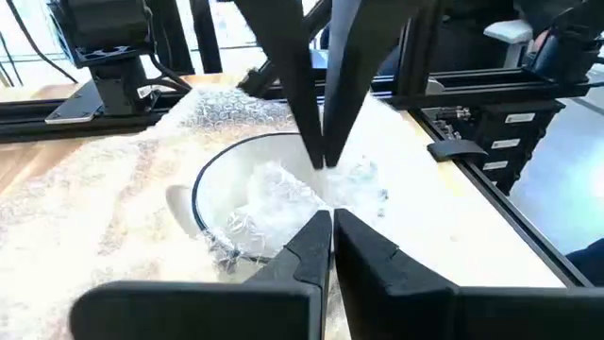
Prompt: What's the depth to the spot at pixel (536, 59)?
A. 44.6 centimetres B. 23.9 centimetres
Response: A

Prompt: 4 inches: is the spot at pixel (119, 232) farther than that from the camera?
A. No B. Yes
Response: B

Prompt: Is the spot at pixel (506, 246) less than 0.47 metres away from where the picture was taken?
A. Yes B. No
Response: A

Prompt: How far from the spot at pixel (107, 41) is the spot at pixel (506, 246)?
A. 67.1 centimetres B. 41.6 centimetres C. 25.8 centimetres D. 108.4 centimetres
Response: B

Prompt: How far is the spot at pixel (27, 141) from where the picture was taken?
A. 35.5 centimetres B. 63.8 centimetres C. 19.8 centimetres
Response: A

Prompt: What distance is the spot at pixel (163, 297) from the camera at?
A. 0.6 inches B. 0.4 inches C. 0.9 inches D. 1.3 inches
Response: D

